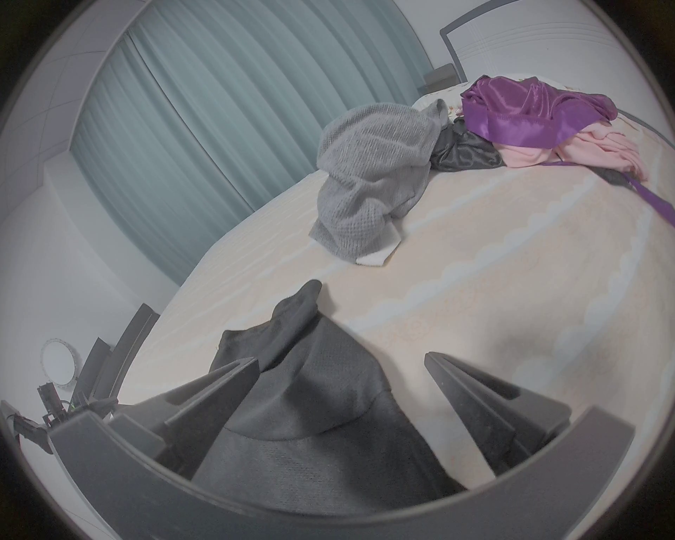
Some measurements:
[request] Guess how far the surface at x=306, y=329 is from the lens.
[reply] Roughly 127mm.
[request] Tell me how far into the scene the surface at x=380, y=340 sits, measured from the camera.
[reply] Roughly 107mm.
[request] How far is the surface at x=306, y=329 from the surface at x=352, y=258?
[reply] It comes to 72mm.
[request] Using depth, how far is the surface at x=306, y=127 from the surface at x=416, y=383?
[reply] approx 1407mm
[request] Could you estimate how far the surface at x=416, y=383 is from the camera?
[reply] I'd estimate 79mm.
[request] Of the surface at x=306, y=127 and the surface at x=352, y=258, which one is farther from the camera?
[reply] That would be the surface at x=306, y=127.
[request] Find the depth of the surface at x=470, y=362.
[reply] Roughly 71mm.
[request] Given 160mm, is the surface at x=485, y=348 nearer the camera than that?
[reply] yes
